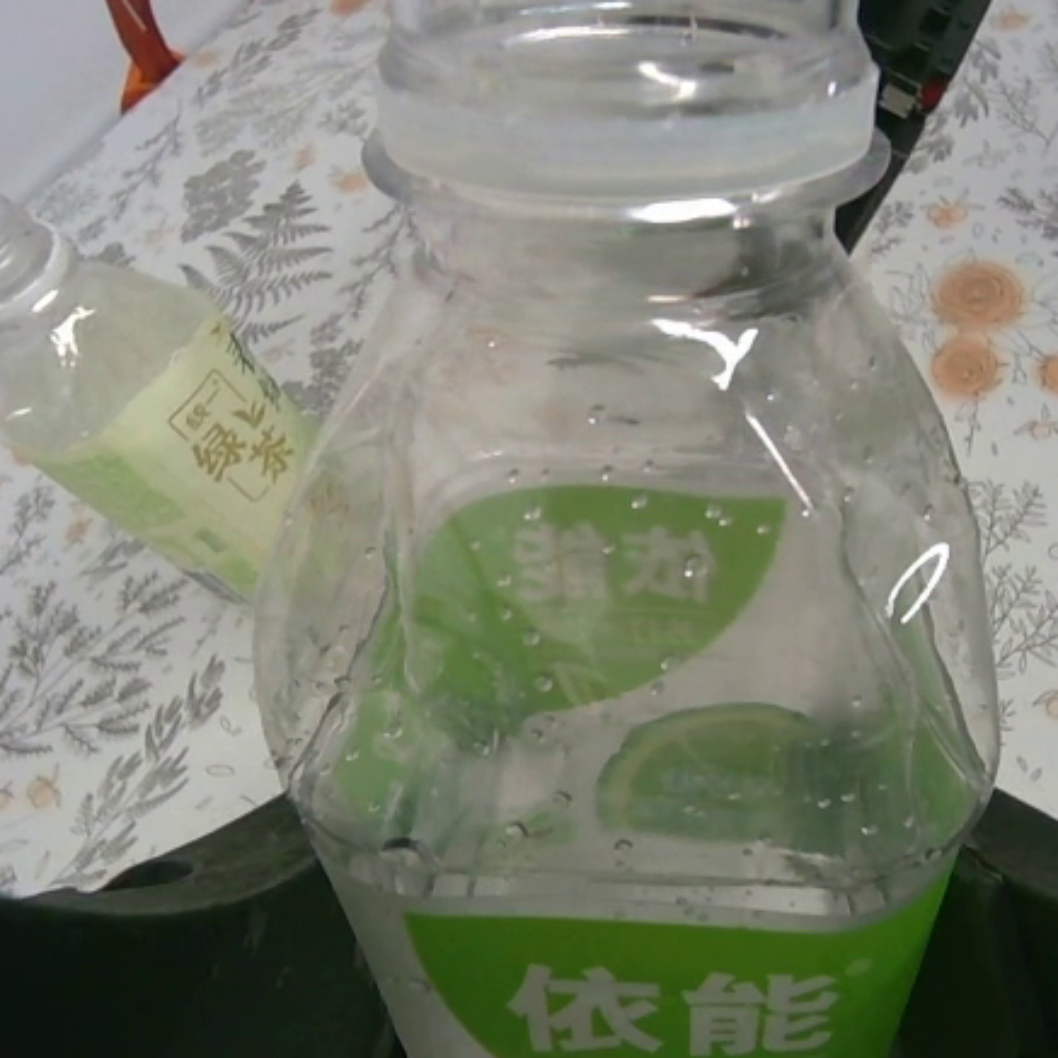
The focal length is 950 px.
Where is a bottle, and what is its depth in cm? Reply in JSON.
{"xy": [134, 395], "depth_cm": 24.3}
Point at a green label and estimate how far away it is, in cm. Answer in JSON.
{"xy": [720, 1037], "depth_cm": 7.6}
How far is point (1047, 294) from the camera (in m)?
0.414
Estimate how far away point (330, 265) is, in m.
0.511
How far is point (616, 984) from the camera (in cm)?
7.2
